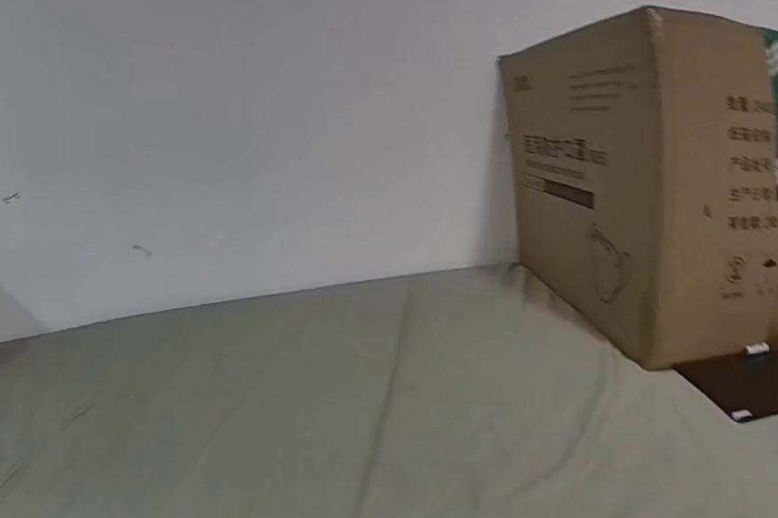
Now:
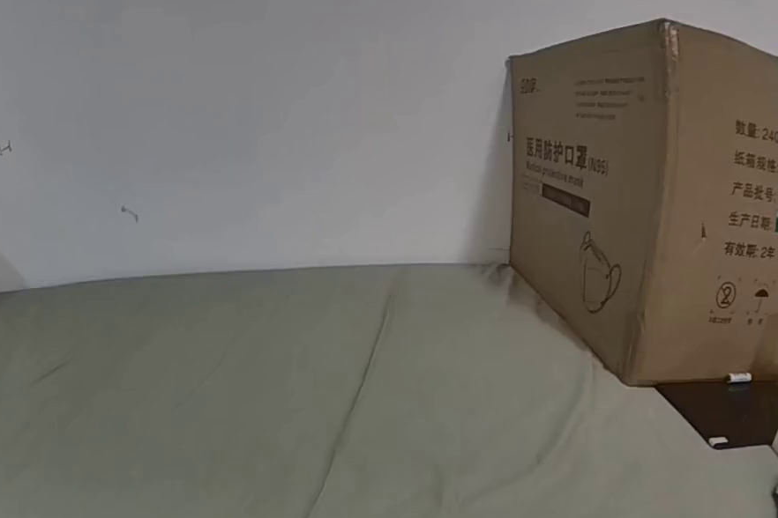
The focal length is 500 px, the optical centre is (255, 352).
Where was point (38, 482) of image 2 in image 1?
out of view
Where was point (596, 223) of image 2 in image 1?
[601, 213]
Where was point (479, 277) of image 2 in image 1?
[491, 278]
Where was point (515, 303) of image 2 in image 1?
[530, 301]
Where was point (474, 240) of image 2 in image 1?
[482, 242]
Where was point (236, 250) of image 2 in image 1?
[250, 277]
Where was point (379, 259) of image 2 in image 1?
[391, 271]
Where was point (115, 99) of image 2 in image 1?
[116, 140]
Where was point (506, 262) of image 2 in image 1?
[517, 261]
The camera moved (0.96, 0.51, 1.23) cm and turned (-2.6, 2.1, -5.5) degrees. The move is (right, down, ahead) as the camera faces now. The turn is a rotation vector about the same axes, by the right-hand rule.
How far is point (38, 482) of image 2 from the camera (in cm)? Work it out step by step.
Match in image 1: out of view, so can't triangulate
Depth ≈ 52.0 cm
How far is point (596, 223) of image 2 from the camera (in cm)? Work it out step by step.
Match in image 1: (601, 213)
Lens distortion: too large to triangulate
Depth ≈ 65.7 cm
